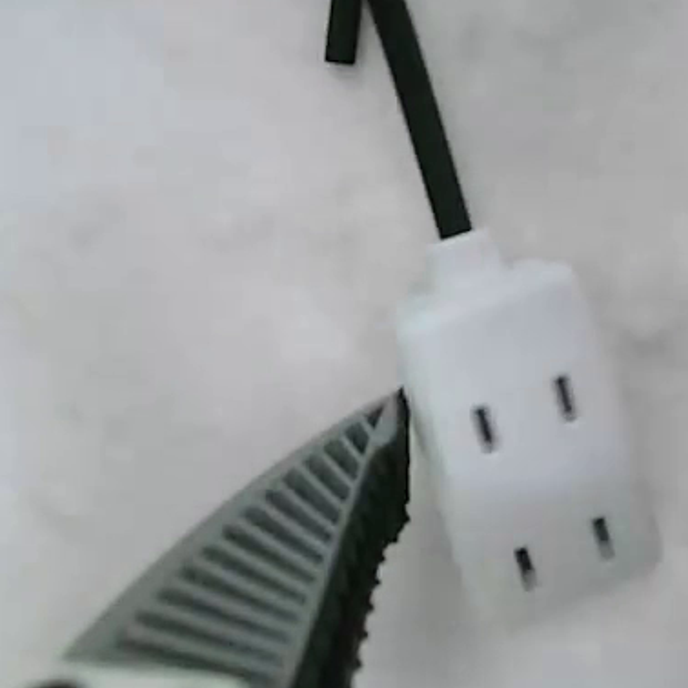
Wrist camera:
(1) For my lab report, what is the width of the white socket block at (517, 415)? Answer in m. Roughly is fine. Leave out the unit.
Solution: 0.03
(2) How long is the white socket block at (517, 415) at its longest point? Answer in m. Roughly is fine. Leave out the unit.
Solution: 0.06
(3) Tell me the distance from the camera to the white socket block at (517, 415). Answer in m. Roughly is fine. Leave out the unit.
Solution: 0.12
